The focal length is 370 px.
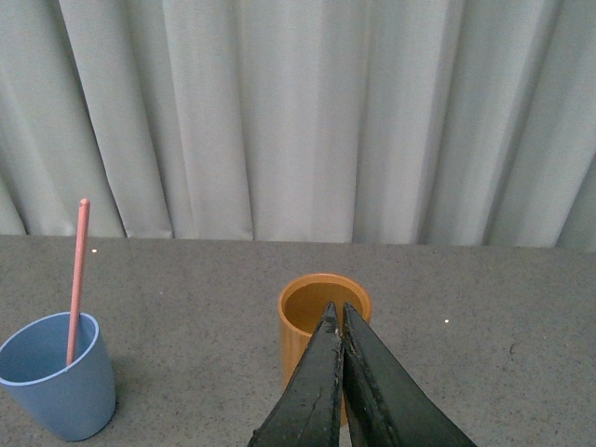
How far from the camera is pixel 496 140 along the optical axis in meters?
0.547

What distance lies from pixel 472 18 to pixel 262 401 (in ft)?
1.776

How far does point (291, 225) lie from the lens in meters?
0.629

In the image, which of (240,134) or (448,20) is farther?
(240,134)

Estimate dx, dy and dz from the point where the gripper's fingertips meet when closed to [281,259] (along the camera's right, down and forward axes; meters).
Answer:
(-0.035, 0.027, 0.490)

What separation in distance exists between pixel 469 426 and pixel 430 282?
8.62 inches

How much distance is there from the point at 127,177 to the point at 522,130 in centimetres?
62.2

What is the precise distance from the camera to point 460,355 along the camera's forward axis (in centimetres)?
42.8

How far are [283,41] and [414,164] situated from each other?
0.850 feet

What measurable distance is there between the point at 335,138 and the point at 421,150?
130 mm

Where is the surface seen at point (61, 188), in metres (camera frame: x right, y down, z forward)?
(-0.385, -0.064, 0.599)

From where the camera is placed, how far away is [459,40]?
50.0 centimetres

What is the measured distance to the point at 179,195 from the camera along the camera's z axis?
2.011 feet

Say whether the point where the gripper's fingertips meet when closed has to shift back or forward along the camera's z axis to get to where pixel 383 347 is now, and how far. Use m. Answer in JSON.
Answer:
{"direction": "back", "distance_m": 0.020}

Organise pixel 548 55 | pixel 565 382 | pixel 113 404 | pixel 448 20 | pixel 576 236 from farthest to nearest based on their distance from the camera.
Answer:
pixel 576 236 > pixel 548 55 > pixel 448 20 > pixel 565 382 > pixel 113 404

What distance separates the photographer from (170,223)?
645 millimetres

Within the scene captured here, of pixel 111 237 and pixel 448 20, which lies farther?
pixel 111 237

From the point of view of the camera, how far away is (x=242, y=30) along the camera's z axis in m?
0.491

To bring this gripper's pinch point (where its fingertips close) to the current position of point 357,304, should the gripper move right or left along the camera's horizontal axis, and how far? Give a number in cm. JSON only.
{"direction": "right", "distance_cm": 4.5}

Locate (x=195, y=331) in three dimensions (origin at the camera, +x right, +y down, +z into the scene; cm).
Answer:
(-12.9, 13.0, 46.2)

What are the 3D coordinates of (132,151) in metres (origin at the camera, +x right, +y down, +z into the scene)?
(-0.247, -0.114, 0.549)

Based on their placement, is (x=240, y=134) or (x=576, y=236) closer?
(x=240, y=134)

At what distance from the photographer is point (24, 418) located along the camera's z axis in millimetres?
363

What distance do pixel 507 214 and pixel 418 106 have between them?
0.916 feet

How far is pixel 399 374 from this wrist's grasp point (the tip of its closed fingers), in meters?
0.031

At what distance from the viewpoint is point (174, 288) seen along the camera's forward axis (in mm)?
531

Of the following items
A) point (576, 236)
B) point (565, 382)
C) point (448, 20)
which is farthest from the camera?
point (576, 236)
